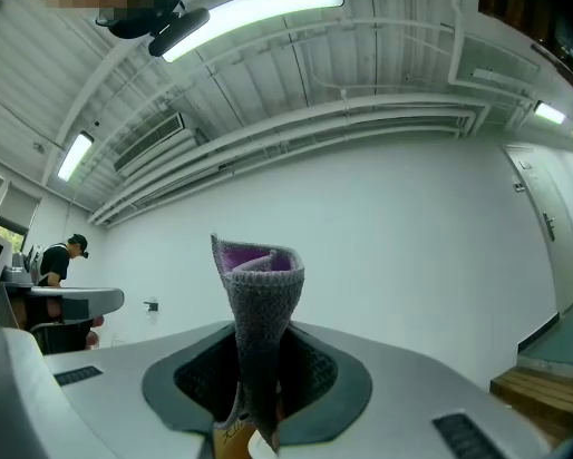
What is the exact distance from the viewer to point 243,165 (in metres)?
1.762

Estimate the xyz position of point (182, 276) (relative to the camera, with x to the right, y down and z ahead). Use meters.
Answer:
(-1.076, 0.490, 1.496)

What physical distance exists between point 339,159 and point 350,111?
467mm

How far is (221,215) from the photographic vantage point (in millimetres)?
1698

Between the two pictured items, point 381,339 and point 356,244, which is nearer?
point 381,339

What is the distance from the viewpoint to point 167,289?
1.473m

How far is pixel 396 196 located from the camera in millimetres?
1357

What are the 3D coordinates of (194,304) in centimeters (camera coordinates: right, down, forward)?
(-85.7, 71.3, 134.5)

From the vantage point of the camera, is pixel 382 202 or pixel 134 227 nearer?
pixel 382 202

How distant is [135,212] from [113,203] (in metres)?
0.389

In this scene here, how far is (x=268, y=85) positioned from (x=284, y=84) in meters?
0.153

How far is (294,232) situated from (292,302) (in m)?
1.364

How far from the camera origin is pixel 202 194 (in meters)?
1.907

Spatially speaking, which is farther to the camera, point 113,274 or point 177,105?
point 113,274

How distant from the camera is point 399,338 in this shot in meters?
0.934

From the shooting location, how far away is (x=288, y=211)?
60.42 inches

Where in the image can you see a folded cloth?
(259, 280)

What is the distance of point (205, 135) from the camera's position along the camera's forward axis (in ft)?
5.355
